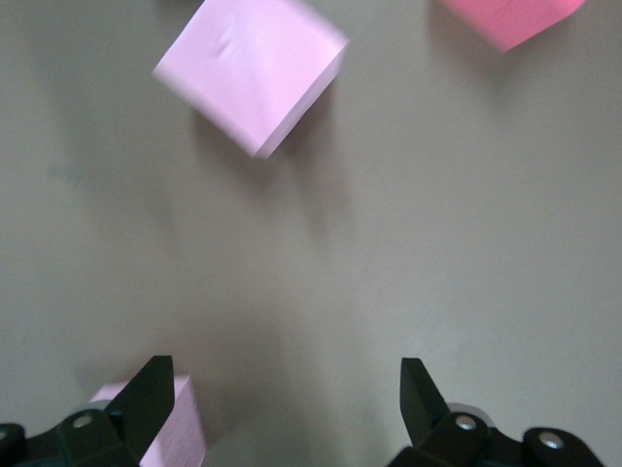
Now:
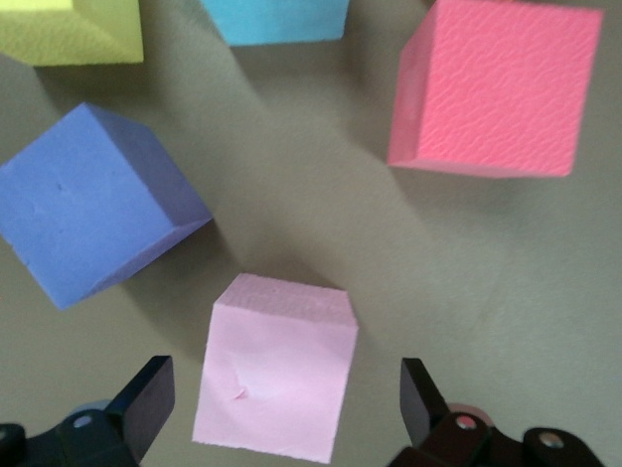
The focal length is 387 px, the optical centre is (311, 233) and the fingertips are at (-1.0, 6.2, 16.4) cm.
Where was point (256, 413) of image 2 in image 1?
[228, 67]
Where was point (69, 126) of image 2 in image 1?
out of view
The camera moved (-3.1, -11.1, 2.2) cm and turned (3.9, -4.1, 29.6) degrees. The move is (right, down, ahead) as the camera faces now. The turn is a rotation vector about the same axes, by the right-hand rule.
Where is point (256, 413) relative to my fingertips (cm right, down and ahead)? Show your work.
Same point in image 1: (228, 67)
Lens distortion: small
Corrected for the turn = (228, 67) rotated by (-3.9, 4.1, -29.6) degrees = (195, 152)
Parallax in y = 152 - 413 = -261 px
Pixels from centre = 152 - 233 = -81 px
Depth = (focal length * move down - pixels from centre * move ahead) / parallax = (387 * (-11.1) - (-81) * 2.2) / (-261) = (-4295.7 - (-178.2)) / (-261) = -4117.5 / (-261) = 15.8 cm
Right of the camera = (x - centre x) * depth / focal length = (256 - 311) * 15.8 / 387 = -2.2 cm
Down from the camera = (y - centre y) * depth / focal length = (413 - 233) * 15.8 / 387 = 7.3 cm
From the fingertips = (right, down, depth) - fingertips = (-2.2, 7.3, 15.8) - (-1.0, 6.2, 16.4) = (-1.2, 1.1, -0.6) cm
Between the fingers? maybe
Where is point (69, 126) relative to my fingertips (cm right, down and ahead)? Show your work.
Same point in image 1: out of view, so can't triangulate
Depth ≈ 14.7 cm
Right of the camera = (x - centre x) * depth / focal length = (69 - 311) * 14.7 / 387 = -9.2 cm
Down from the camera = (y - centre y) * depth / focal length = (126 - 233) * 14.7 / 387 = -4.1 cm
From the fingertips = (right, down, depth) - fingertips = (-9.2, -4.1, 14.7) - (-1.0, 6.2, 16.4) = (-8.2, -10.3, -1.7) cm
Between the fingers? no
